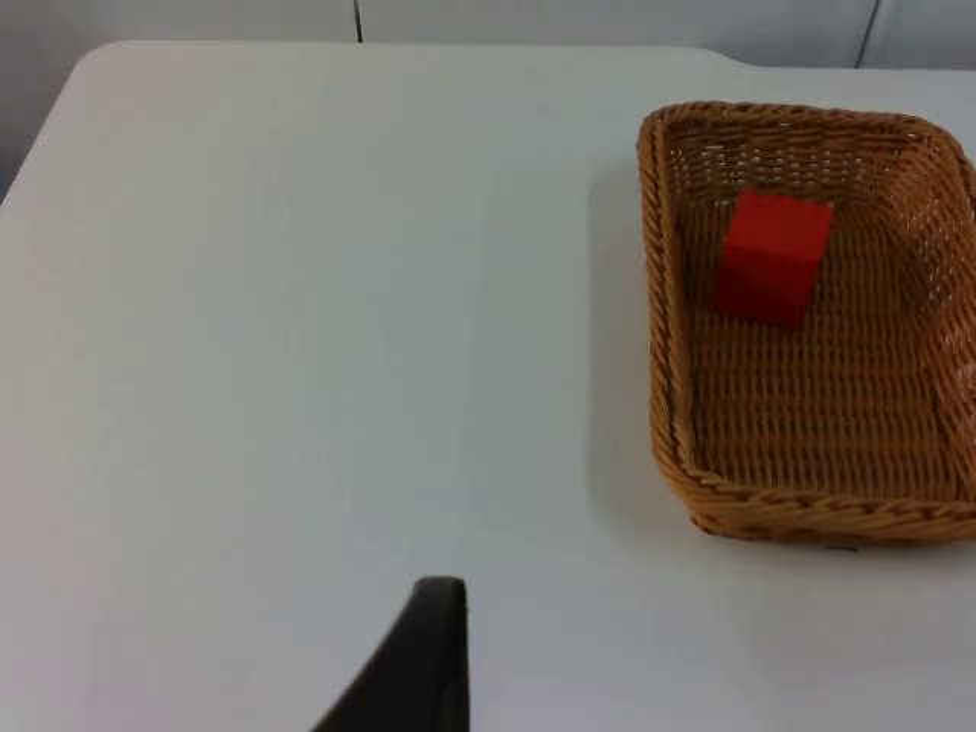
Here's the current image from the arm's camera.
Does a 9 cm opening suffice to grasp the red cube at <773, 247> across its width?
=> yes
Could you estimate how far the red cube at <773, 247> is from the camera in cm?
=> 48.6
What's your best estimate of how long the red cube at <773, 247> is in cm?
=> 6.8
